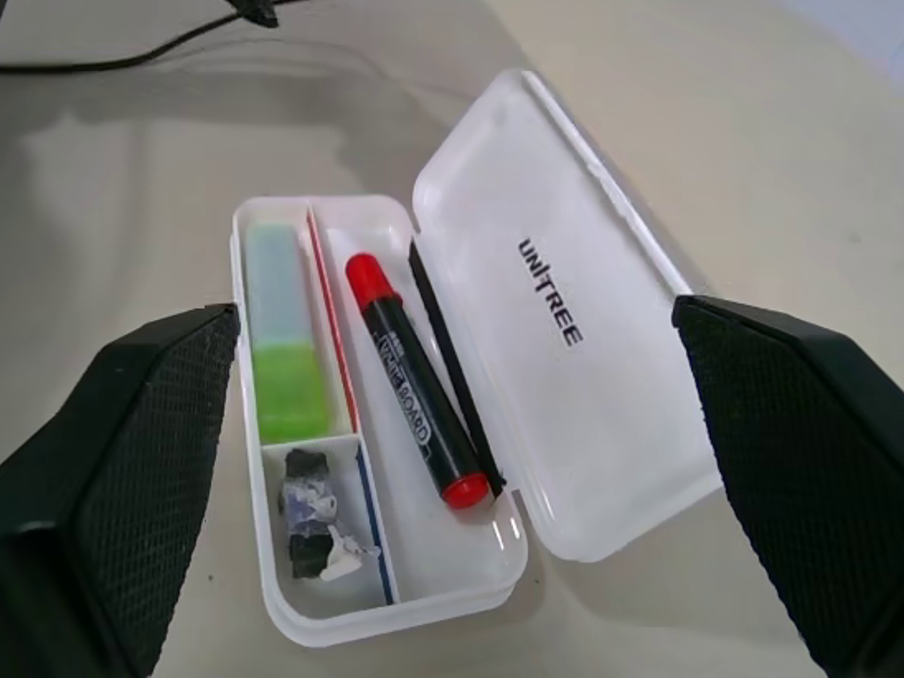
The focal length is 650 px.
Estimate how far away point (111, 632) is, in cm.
6.1
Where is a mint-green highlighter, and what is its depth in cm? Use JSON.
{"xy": [289, 376], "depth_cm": 24.9}
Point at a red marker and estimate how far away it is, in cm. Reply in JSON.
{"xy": [446, 451], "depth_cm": 23.4}
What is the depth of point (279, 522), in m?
0.222
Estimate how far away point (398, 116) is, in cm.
43.0
